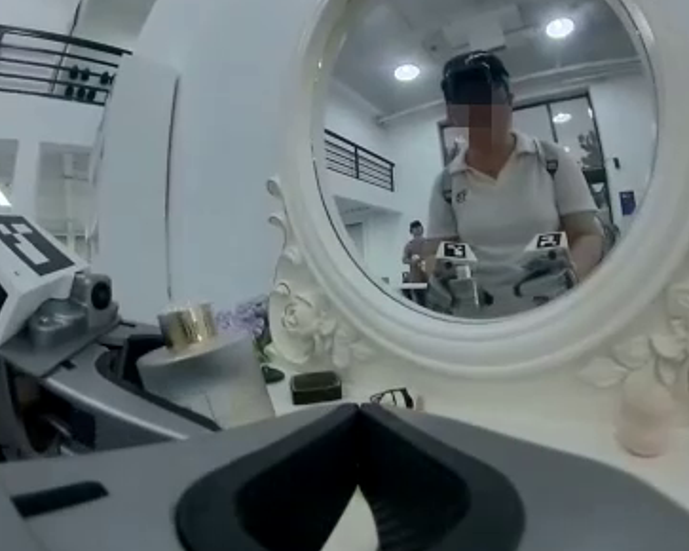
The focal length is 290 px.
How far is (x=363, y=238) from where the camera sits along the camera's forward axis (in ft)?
1.277

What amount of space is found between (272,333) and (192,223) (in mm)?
536

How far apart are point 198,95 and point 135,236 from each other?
1.761ft

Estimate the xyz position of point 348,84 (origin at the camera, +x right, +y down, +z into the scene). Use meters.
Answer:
(0.004, -0.295, 0.394)

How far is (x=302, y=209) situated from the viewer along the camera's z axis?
42.4 cm

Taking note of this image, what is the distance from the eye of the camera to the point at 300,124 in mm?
433

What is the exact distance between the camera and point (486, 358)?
25.9 centimetres

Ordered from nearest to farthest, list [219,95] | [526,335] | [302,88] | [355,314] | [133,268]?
[526,335]
[355,314]
[302,88]
[219,95]
[133,268]

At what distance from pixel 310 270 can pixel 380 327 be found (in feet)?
0.464

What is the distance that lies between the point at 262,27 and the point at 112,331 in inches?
28.06

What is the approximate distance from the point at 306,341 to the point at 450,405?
0.750 feet

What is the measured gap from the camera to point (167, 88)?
37.97 inches

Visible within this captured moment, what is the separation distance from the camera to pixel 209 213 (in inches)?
28.06

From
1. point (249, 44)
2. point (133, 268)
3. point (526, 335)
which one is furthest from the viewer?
point (133, 268)

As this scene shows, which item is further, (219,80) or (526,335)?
(219,80)

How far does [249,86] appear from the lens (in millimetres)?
561

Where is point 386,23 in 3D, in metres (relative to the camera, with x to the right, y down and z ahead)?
(0.060, -0.379, 0.345)

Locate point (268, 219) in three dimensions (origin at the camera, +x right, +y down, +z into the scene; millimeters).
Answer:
(-129, -94, 472)

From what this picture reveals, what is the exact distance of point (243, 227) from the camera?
583mm

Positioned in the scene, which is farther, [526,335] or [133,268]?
[133,268]

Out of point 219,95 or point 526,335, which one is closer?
point 526,335

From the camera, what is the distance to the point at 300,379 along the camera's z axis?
38.6 cm

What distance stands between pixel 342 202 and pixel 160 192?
928 millimetres
